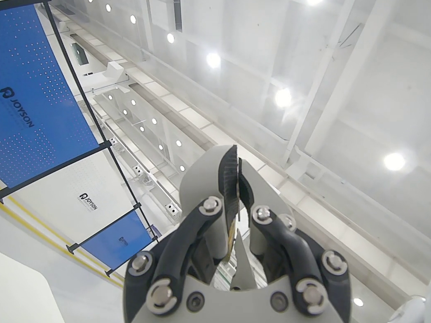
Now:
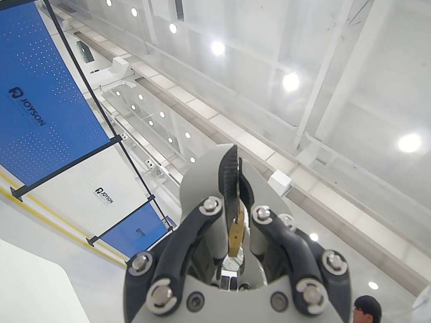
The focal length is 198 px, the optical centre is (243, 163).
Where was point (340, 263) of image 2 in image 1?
on the gripper
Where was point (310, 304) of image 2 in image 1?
on the gripper
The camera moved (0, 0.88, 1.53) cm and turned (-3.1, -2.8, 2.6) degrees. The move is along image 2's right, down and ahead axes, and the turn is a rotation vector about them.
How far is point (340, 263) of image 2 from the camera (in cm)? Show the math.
In image 1: it moves with the camera, so can't triangulate
Depth ≈ 7.6 cm
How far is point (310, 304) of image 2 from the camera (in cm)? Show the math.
In image 1: it moves with the camera, so can't triangulate
Depth ≈ 6.0 cm
